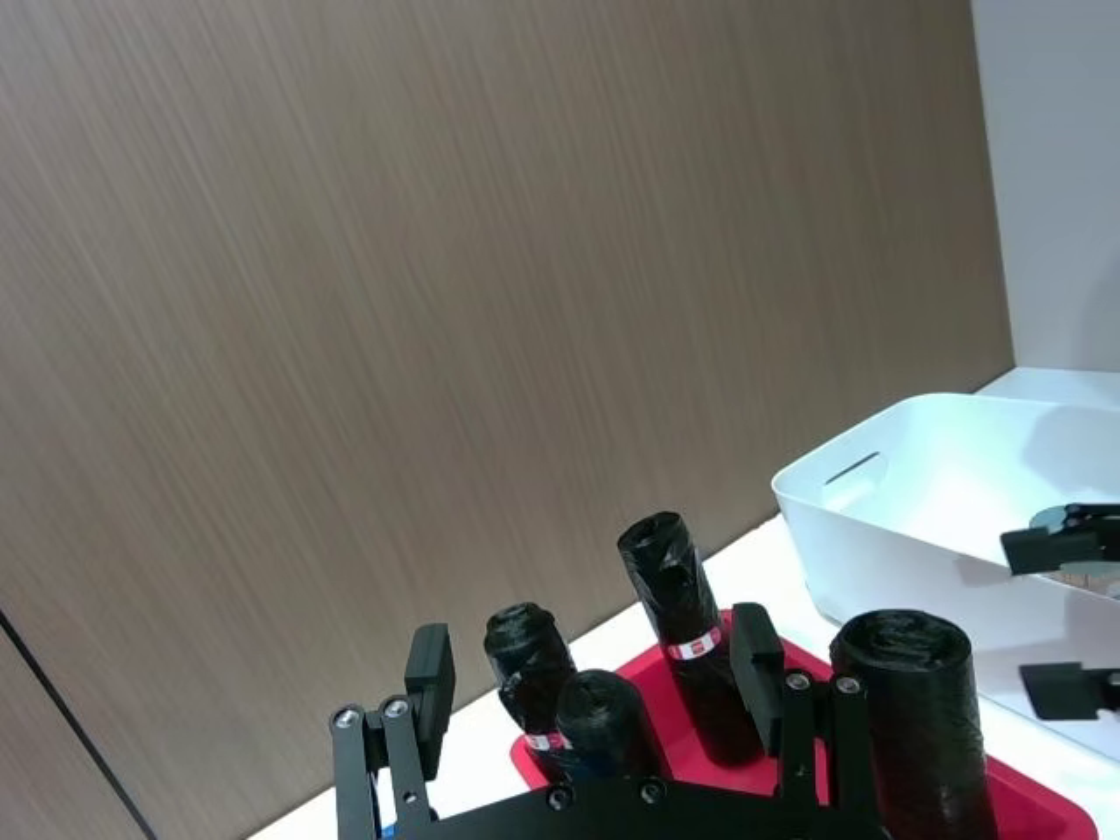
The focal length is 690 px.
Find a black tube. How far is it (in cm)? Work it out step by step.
Pixel: (655, 546)
Edge pixels: (644, 518), (744, 761)
Size in pixels = √((744 - 644)² + (761 - 518)²) = 263 px
Actual size ≈ 16.2 cm
Distance from the camera = focal length · actual size / size in pixels = 690 · 16.2 / 263 = 42.5 cm
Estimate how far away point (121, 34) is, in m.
0.42
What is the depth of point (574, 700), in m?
0.29
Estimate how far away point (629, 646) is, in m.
0.59
